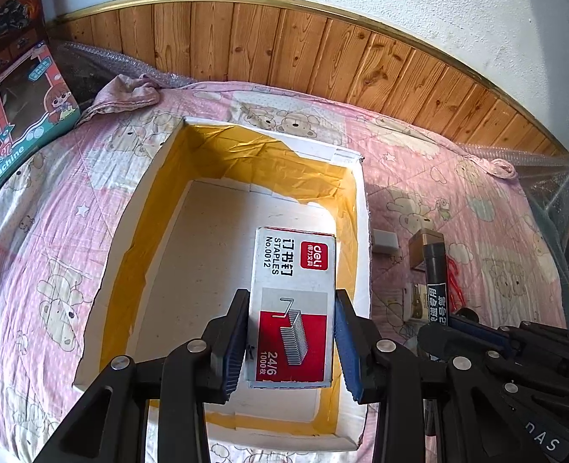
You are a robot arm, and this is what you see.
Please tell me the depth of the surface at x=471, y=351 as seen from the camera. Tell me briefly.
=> The distance from the camera to the surface at x=471, y=351 is 0.098 meters.
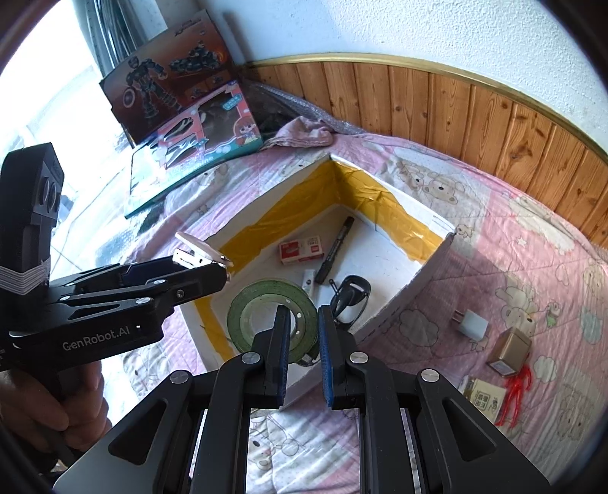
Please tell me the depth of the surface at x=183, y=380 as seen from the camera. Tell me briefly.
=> The distance from the camera to the surface at x=183, y=380 is 0.063 meters.
